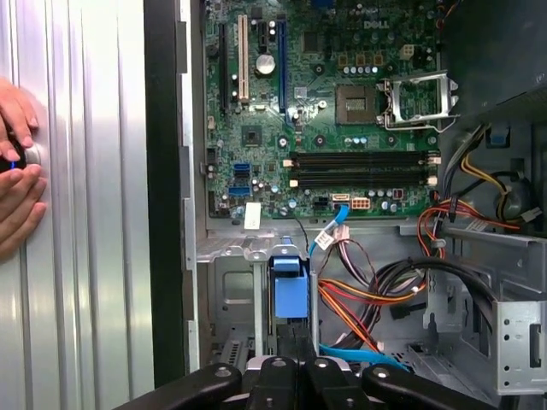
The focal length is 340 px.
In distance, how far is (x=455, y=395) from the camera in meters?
0.095

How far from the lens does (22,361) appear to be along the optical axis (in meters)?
0.381

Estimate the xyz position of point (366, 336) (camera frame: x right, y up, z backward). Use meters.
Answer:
(0.083, -0.113, -0.300)

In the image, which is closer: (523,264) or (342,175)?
(523,264)

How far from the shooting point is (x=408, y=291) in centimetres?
31.5

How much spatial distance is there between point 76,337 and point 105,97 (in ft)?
0.901

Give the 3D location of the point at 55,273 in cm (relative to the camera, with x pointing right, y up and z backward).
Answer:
(-24.7, -7.3, -38.0)

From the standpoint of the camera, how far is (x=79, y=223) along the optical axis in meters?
0.379

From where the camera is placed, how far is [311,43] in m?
0.353

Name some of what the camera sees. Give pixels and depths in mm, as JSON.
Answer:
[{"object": "disk", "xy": [291, 298], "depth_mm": 220}]

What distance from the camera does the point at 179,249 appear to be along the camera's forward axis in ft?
0.668

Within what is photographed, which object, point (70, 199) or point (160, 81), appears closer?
point (160, 81)

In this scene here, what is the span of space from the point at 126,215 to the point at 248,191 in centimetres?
14.4

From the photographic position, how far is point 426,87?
1.160ft

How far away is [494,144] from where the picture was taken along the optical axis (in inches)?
14.33

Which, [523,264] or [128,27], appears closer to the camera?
[523,264]

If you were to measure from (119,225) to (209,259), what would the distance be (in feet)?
0.674

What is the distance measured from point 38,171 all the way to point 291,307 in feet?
1.057
